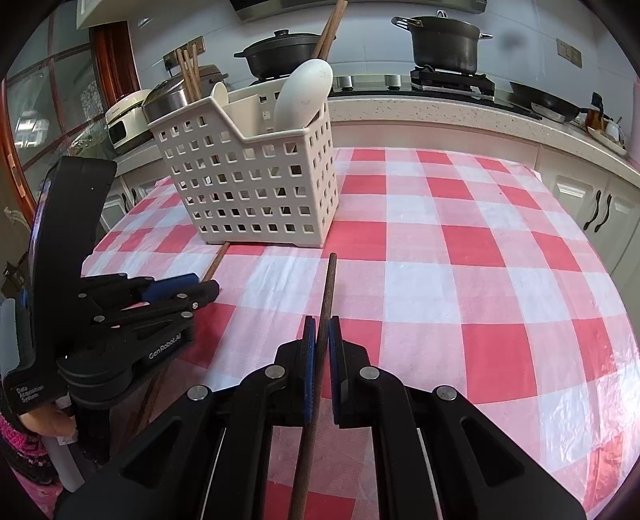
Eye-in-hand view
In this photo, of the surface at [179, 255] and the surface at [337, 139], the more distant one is the surface at [337, 139].
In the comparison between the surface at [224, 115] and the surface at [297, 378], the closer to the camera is the surface at [297, 378].
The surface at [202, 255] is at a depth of 243 millimetres.
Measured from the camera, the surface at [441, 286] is 172 millimetres away.
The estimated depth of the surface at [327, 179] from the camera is 209 millimetres.
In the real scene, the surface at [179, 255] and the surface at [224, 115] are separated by 173 millimetres, point to point.
